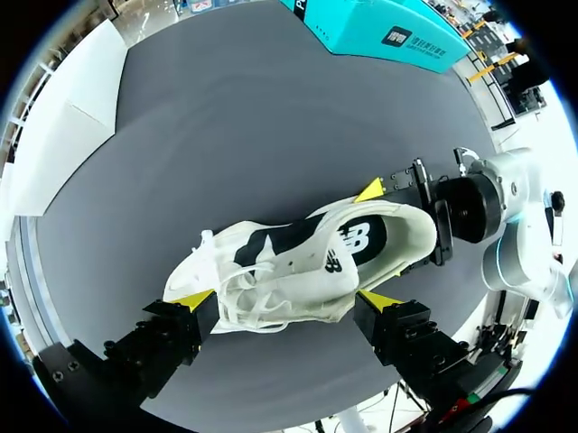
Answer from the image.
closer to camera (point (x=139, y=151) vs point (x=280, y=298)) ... point (x=280, y=298)
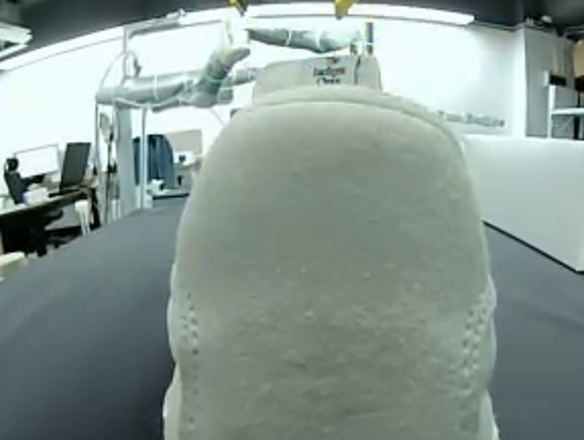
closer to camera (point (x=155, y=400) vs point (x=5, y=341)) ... point (x=155, y=400)
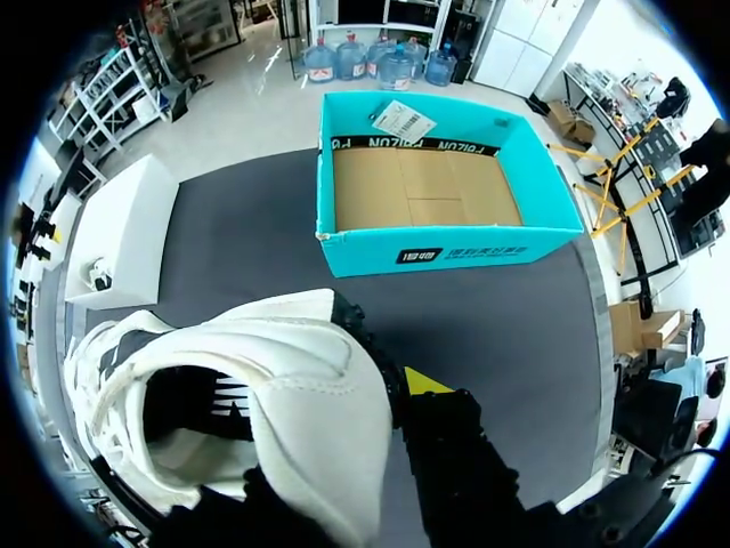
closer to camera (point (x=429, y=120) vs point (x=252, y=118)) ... point (x=429, y=120)
